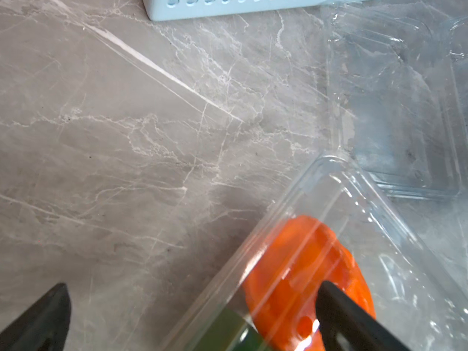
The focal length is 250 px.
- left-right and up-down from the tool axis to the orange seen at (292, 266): right: 5cm, down: 3cm
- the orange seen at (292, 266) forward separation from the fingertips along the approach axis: 4cm
